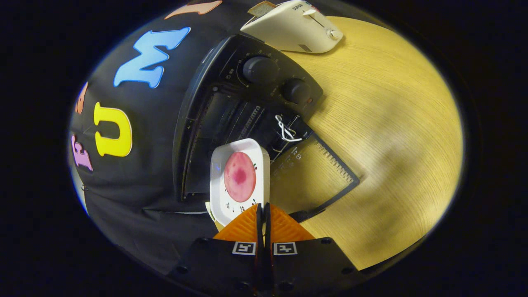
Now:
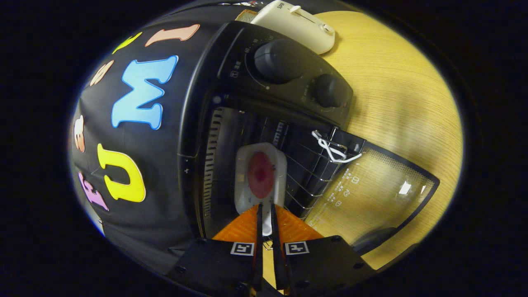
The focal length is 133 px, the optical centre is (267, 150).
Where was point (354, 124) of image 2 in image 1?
[315, 117]
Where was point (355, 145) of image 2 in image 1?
[305, 132]
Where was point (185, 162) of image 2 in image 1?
[188, 123]
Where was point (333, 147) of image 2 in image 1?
[286, 129]
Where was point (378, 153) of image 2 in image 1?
[322, 142]
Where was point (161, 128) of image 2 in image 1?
[159, 87]
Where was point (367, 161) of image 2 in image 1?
[312, 146]
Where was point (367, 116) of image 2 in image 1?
[328, 113]
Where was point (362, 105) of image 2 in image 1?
[328, 104]
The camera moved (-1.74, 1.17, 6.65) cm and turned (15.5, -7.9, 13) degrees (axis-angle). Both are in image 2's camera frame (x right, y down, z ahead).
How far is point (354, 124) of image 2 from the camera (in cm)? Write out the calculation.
In image 1: (315, 117)
Lens distortion: too large to triangulate
Depth by eye ≈ 15.2 cm
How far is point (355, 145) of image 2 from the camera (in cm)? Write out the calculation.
In image 1: (305, 132)
Lens distortion: too large to triangulate
Depth by eye ≈ 12.2 cm
